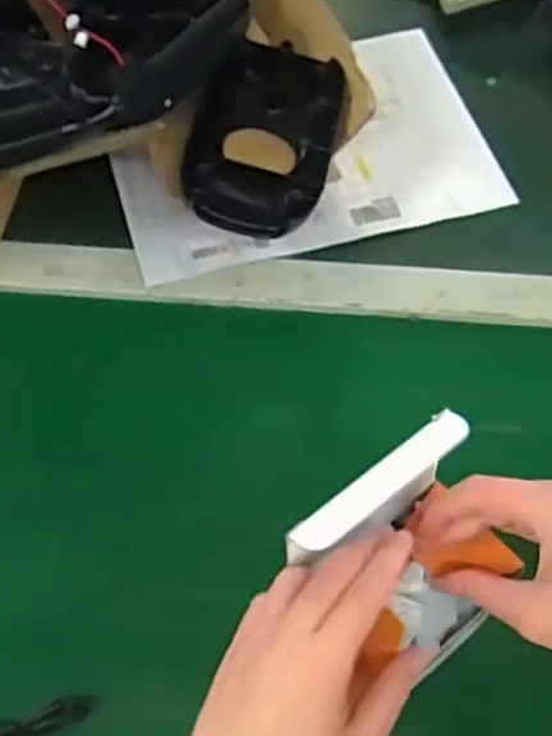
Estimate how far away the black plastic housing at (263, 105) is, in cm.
58.1
